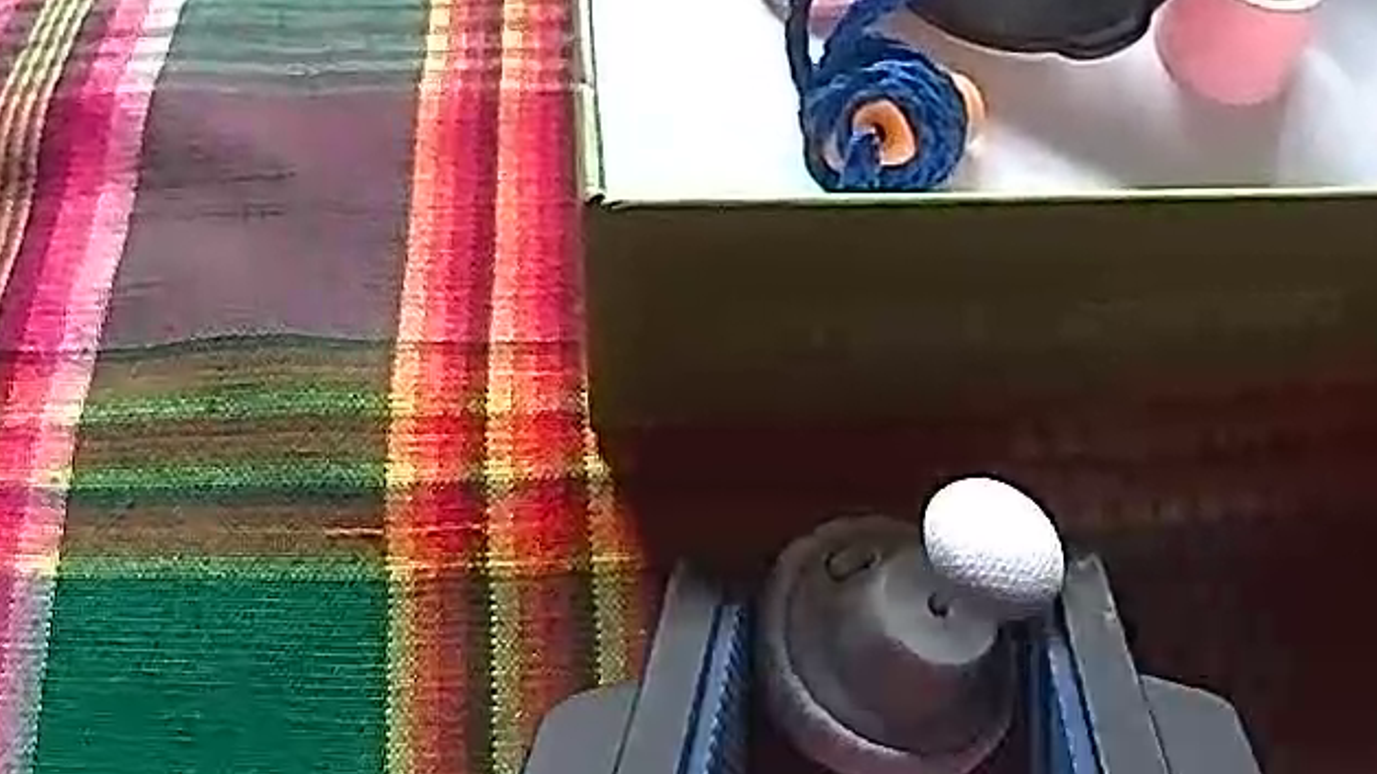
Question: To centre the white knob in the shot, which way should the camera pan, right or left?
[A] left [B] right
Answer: B

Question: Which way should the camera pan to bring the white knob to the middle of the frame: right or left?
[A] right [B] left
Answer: A

